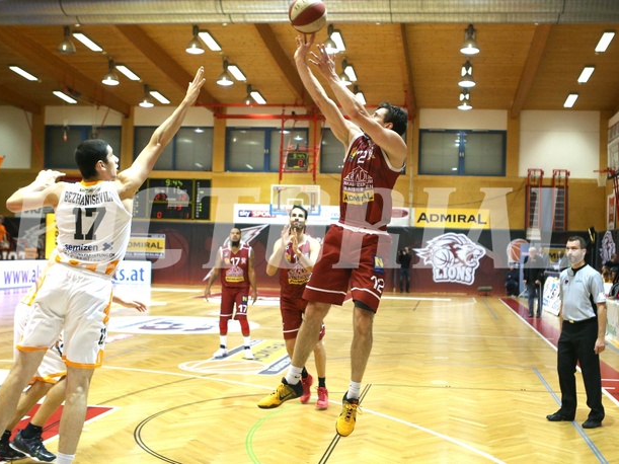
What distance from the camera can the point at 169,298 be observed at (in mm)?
21424

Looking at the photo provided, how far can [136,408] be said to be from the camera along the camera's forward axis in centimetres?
703

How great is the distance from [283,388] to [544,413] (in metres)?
3.79

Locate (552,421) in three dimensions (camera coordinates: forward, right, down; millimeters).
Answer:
(7107, 2514, 1965)

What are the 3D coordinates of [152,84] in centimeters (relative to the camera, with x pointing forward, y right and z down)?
(2656, -612, -574)

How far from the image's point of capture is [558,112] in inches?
1073

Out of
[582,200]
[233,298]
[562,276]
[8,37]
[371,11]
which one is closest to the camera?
[562,276]

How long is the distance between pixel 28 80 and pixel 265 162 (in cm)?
992

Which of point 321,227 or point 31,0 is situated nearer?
point 31,0

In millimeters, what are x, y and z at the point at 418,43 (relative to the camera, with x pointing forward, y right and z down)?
(21285, 3397, -5869)

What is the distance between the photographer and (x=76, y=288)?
14.6ft

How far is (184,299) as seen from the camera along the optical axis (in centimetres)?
2131

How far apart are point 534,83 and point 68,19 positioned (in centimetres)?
1589

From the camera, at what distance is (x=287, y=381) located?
5026 mm

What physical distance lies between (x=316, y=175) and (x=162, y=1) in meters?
13.5

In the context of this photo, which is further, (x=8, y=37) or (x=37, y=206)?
(x=8, y=37)

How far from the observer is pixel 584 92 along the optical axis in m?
25.1

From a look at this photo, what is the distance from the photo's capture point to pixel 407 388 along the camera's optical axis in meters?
8.59

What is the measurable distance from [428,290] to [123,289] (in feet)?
39.0

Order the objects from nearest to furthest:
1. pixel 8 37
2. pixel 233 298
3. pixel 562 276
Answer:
pixel 562 276 → pixel 233 298 → pixel 8 37

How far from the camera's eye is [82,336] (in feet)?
14.5

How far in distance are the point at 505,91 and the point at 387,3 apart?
1209 centimetres

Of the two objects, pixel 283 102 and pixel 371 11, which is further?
pixel 283 102
